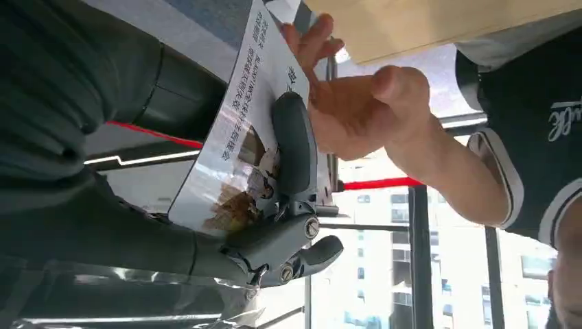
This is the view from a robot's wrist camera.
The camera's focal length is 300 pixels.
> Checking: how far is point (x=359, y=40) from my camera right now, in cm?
47.1
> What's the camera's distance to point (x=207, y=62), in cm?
208.0
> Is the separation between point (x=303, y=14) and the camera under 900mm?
no
